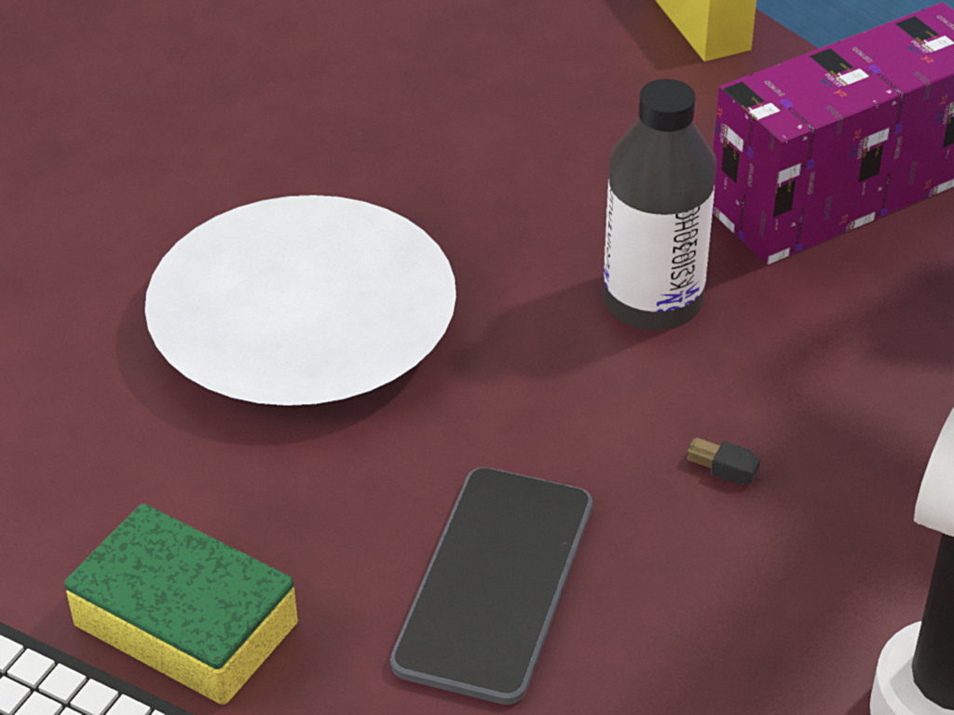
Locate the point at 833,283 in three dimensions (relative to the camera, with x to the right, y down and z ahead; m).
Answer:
(0.211, -0.044, 1.200)

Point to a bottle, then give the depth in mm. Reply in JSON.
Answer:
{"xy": [659, 212], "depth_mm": 1111}

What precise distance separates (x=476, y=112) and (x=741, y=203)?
20.5 centimetres

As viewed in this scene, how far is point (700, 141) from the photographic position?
3.630 ft

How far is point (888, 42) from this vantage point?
1.21 m

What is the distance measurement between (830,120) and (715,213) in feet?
0.36

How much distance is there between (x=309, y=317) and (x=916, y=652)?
414 mm

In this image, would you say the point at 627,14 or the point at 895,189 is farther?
the point at 627,14

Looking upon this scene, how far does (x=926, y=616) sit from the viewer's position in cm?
92.1

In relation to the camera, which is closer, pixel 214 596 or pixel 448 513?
pixel 214 596

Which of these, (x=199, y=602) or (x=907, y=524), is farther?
(x=907, y=524)

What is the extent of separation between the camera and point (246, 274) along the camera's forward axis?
3.946ft

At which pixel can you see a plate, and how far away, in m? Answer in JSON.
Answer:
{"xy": [300, 300], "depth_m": 1.187}

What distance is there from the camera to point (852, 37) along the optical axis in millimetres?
1218

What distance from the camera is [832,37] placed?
1743mm

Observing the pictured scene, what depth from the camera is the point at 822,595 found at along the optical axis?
1031 millimetres

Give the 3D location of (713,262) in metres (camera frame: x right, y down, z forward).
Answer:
(0.142, -0.057, 1.215)

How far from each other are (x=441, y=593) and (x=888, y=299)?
0.34 metres

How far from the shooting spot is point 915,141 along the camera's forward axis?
3.979ft
